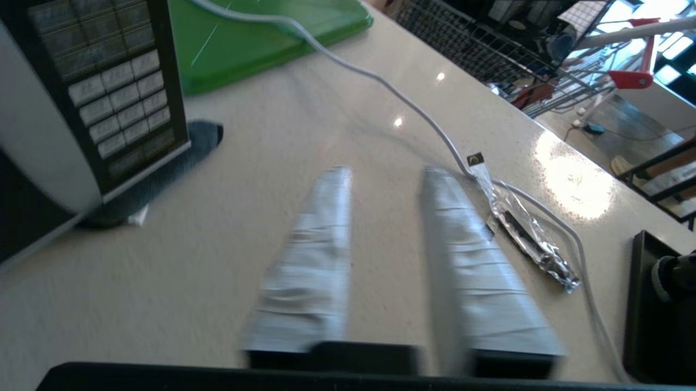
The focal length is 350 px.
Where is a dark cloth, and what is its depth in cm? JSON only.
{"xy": [163, 168], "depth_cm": 36.6}
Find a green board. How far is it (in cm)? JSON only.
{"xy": [261, 38], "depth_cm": 50.7}
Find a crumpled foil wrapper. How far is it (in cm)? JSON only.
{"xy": [530, 239], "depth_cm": 47.0}
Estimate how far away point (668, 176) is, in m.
1.986
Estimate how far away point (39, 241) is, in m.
0.277
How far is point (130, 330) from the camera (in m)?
0.300
